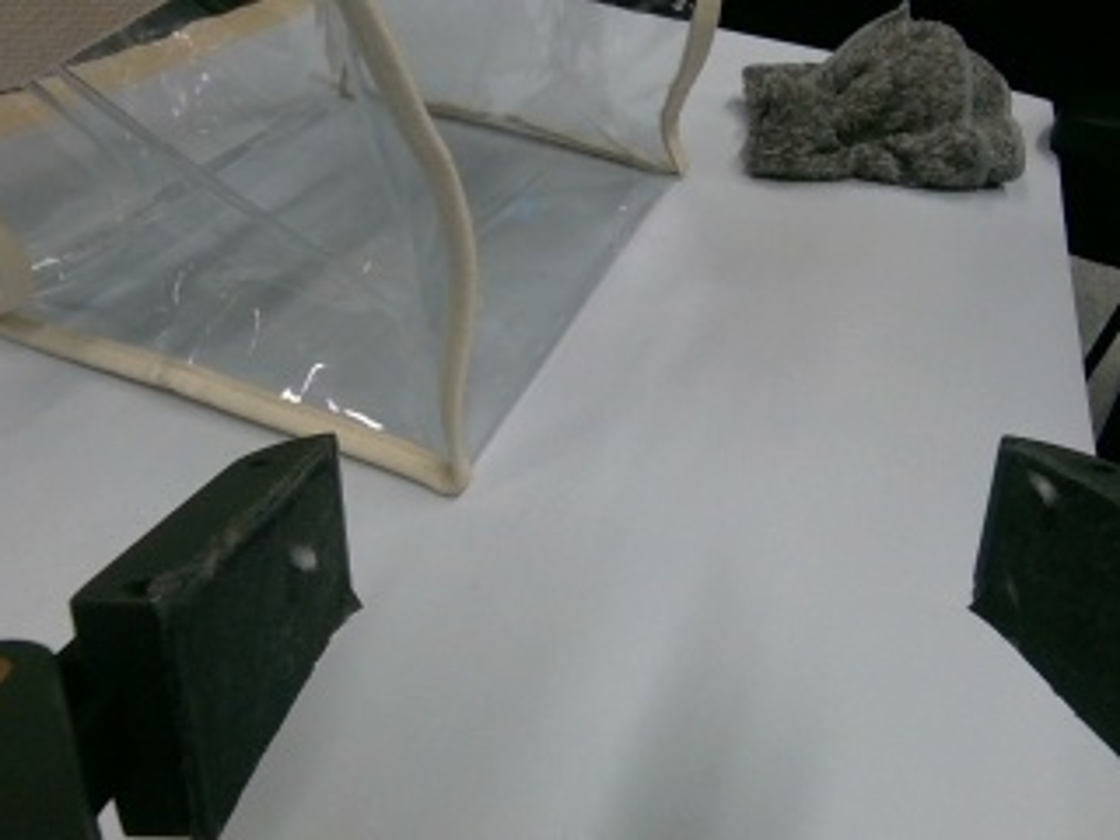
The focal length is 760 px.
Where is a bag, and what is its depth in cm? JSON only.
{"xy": [288, 264], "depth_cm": 31.5}
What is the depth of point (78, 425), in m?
0.244
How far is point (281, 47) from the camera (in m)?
0.469
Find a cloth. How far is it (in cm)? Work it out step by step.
Position in the image: (883, 106)
Edges: (743, 96), (1009, 96)
Size in the image = 1009 − 743 = 266 px
Real size ≈ 15.4 cm
Depth = focal length × real size ÷ size in the image = 760 × 15.4 ÷ 266 = 44.0 cm
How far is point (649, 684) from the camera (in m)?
0.202
